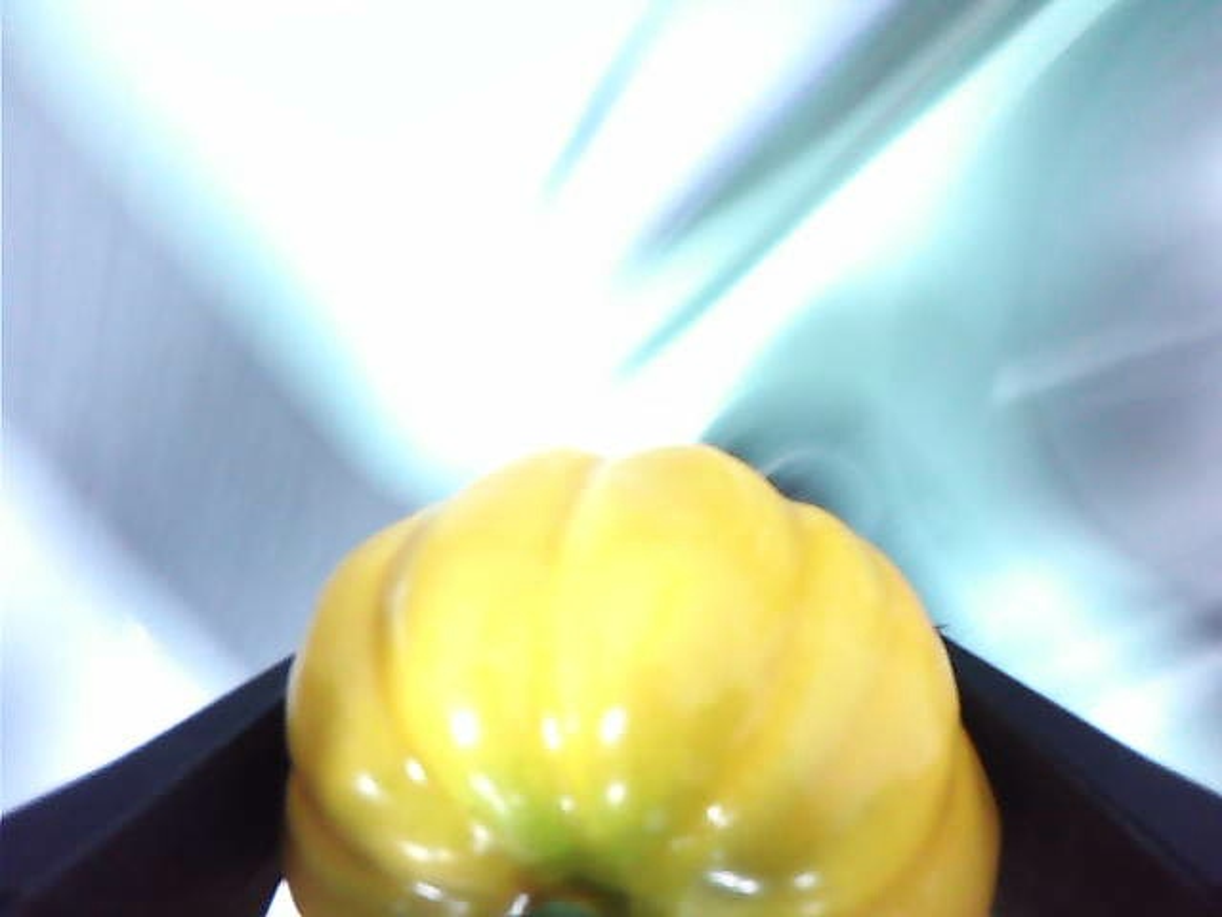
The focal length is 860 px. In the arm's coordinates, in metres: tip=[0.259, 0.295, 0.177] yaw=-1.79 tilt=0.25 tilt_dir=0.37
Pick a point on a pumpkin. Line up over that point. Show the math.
Pumpkin: pixel (638, 700)
Going straight down, the gripper lands at: (633, 662)
Offset right in the picture ≈ 0.005 m
Offset up in the picture ≈ 0.014 m (measured in the arm's xy plane; from this camera angle, the point appears below the landing spot)
Picture right, in the arm's axes = (cos(yaw), sin(yaw)) = (cos(-1.79), sin(-1.79)) = (-0.217, -0.976)
Picture up, in the arm's axes = (-sin(yaw), cos(yaw)) = (0.976, -0.217)
Move = offset right · picture right + offset up · picture up = 0.005 · (-0.217, -0.976) + 0.014 · (0.976, -0.217) = (0.013, -0.008) m
New position = tip + move = (0.259, 0.295) + (0.013, -0.008) = (0.272, 0.287) m
Distance to move = √(0.013² + (-0.008)²) = 0.015 m
Lined up before the move (within 0.02 m)? 0.015 < 0.02, so yes
